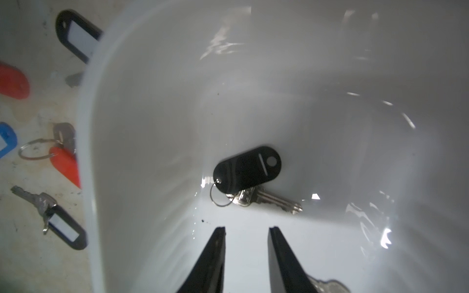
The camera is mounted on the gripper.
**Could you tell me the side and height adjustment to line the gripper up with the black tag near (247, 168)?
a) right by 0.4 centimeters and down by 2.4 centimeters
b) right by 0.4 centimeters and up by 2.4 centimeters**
b) right by 0.4 centimeters and up by 2.4 centimeters

